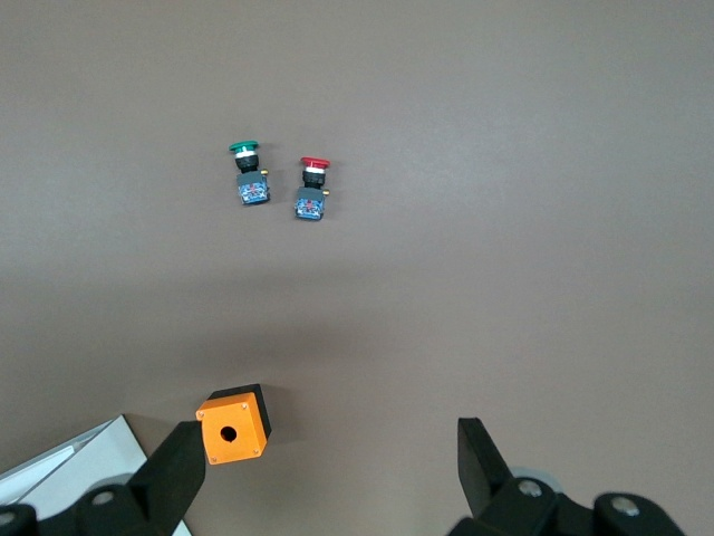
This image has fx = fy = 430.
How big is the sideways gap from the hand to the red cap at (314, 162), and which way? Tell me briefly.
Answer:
4.3 centimeters left.
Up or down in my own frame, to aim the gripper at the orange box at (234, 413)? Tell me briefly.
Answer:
It's down.
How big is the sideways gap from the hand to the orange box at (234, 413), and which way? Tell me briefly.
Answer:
14.9 centimeters left.
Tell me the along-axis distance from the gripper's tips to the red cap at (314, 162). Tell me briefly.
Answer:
40.4 centimeters more.
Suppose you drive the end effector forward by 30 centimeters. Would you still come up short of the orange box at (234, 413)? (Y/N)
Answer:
Y.
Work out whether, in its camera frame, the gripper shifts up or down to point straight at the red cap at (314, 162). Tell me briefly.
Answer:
That's a move up.
